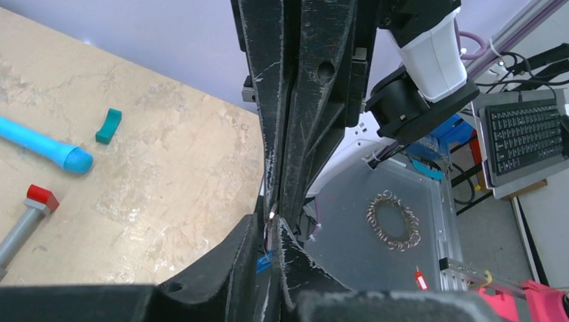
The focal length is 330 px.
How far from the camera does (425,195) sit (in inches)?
37.94

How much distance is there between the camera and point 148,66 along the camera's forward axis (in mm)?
849

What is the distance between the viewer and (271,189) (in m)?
0.158

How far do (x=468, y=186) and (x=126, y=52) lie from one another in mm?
2301

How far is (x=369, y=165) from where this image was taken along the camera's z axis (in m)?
0.936

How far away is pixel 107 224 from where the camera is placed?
23.07 inches

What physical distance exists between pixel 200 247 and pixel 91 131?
0.332 meters

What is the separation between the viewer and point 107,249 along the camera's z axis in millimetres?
565

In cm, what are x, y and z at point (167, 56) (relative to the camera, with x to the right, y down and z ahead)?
(-29.4, -26.2, 81.5)

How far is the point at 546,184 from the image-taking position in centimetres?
242.3

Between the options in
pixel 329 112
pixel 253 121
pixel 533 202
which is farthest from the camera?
pixel 533 202

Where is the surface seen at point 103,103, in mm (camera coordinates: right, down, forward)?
(-401, -126, 714)

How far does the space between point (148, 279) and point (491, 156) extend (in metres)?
0.651

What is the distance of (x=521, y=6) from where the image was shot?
58.6 centimetres

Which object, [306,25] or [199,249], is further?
[199,249]

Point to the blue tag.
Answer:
(263,263)

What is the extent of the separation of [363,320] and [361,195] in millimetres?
858

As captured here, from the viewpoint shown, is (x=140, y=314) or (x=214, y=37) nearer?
(x=140, y=314)

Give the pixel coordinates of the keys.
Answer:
(270, 213)
